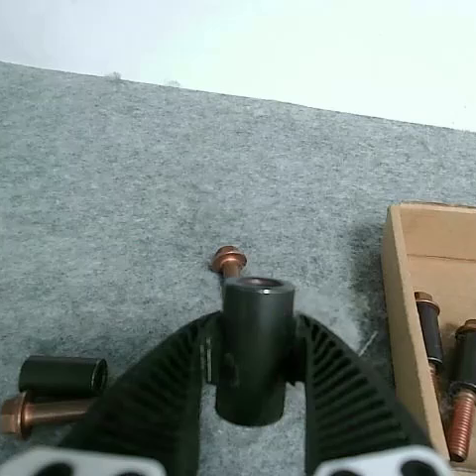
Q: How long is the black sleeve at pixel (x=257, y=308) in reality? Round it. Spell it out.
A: Four centimetres.
